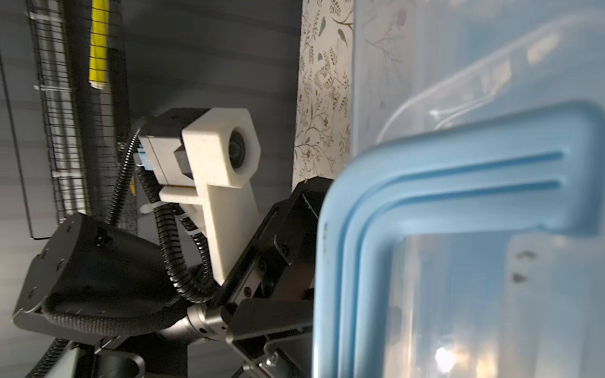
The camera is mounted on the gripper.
Q: please estimate depth for the point at (357, 225)
Measure in millimeters. Just the number.
A: 68
Q: Of the two, the point at (414, 166) and the point at (189, 126), which is closest to the camera?
A: point at (414, 166)
Q: Is the gap between the camera and the point at (148, 273) smaller than 450 mm? (yes/no)
A: Yes
Q: Can you tell if the point at (187, 280) is more than 100 mm away from the camera? (yes/no)
A: Yes
Q: Which has the larger distance to the camera, the point at (248, 133) or the point at (78, 157)?
A: point at (78, 157)
